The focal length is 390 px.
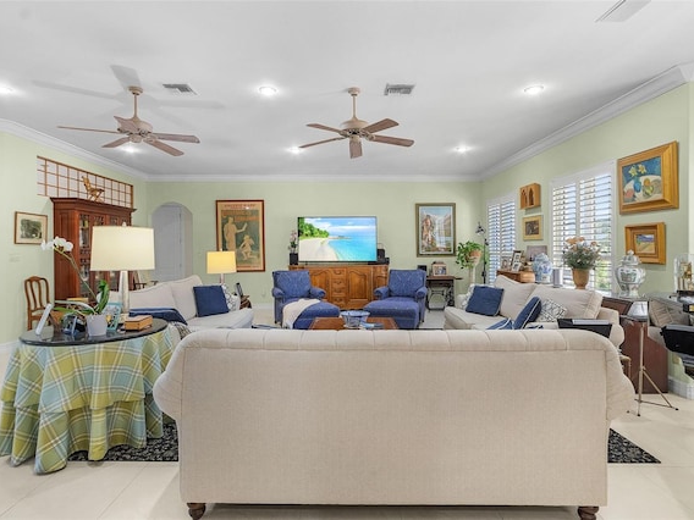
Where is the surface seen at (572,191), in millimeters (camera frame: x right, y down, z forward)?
(2808, -859, 4842)

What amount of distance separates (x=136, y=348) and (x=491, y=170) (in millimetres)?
6749

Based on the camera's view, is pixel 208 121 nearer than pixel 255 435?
No

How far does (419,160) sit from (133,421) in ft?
18.5

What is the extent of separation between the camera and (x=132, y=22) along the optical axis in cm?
267

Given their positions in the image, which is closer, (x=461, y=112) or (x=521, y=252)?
(x=461, y=112)

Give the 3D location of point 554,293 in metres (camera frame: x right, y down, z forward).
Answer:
(1.86, 0.30, 3.50)

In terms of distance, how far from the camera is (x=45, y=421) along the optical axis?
2.22 metres

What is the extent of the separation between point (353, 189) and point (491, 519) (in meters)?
6.68

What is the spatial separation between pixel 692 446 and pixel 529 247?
3615 mm

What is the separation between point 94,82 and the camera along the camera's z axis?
11.8ft

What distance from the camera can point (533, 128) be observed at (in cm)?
498

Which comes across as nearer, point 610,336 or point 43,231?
point 610,336

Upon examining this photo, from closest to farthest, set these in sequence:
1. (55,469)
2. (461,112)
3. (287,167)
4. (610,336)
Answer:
(55,469) < (610,336) < (461,112) < (287,167)

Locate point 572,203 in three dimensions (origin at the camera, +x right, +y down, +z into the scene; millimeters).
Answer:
(2810, -708, 4846)

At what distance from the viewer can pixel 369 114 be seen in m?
4.43

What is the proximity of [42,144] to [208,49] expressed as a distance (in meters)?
3.85

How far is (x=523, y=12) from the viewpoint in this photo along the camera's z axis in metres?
2.54

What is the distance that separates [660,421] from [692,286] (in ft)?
3.57

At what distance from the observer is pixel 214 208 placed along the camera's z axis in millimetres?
7888

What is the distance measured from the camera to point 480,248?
7.57 metres

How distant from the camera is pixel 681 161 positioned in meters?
3.35

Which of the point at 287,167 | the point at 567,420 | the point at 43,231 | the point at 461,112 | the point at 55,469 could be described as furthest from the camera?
the point at 287,167
